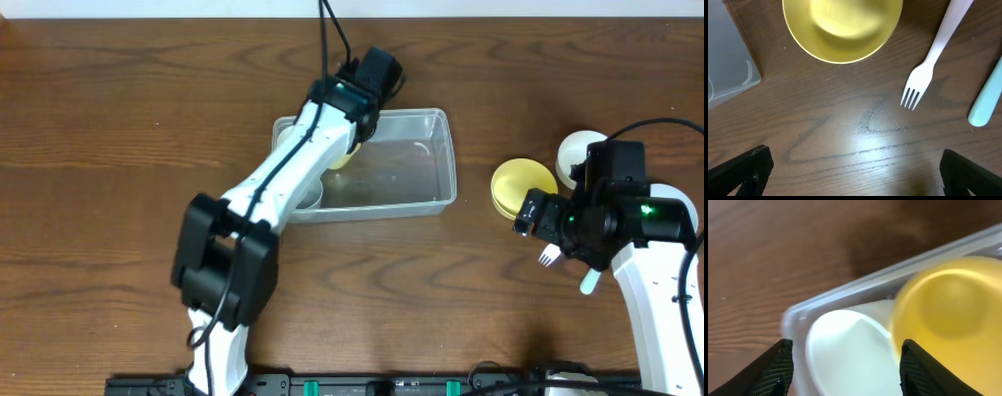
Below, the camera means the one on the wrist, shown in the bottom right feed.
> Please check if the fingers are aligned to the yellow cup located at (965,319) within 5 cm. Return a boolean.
false
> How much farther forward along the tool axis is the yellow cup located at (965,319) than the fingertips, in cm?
7.3 cm
